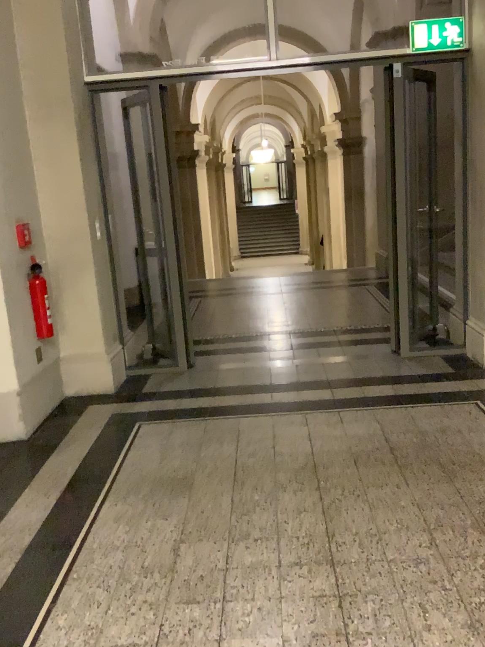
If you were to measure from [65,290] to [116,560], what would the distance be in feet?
8.16

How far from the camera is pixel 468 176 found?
4.66 metres

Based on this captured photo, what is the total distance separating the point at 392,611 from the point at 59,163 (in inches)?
138

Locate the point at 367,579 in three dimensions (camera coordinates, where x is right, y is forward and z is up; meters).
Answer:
(0.44, 2.40, -0.90)

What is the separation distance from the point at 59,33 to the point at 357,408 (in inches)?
120

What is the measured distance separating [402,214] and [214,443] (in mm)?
2259

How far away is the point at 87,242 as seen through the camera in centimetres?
467

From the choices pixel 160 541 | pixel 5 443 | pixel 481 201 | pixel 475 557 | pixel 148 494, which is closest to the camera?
pixel 475 557

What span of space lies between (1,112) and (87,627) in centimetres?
304

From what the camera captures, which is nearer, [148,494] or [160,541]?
[160,541]

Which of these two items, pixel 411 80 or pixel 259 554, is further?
pixel 411 80

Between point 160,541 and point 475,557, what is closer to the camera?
point 475,557

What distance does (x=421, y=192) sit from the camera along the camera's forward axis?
491 cm

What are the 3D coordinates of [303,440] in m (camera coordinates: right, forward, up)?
(0.33, 3.71, -0.64)

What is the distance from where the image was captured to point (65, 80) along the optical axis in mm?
4424

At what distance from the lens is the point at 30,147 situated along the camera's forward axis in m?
4.40

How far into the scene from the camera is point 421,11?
4749 millimetres

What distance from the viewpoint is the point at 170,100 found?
16.3 feet

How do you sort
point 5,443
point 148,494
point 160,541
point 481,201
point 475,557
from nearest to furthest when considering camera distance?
point 475,557 → point 160,541 → point 148,494 → point 5,443 → point 481,201

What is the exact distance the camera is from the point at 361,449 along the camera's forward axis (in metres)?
3.52

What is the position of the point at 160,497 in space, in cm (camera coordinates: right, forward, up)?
(-38, 316, -81)

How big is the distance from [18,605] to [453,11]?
4.38 m

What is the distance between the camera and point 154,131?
4.88 m
